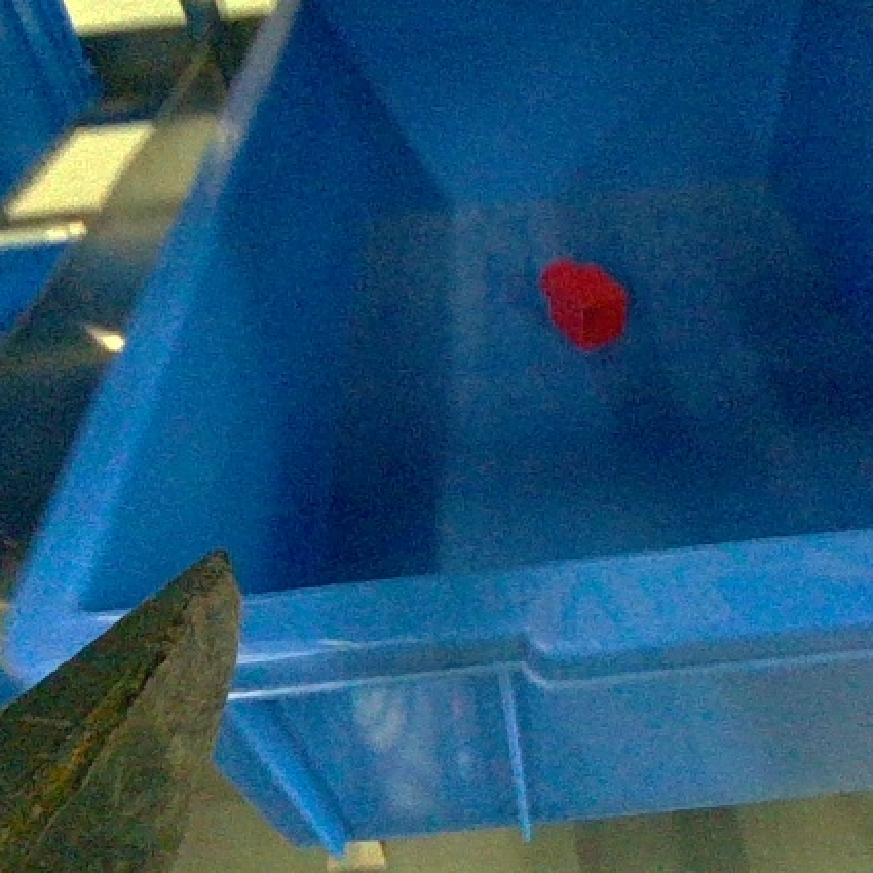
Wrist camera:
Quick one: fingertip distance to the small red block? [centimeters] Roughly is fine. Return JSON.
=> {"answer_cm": 40}
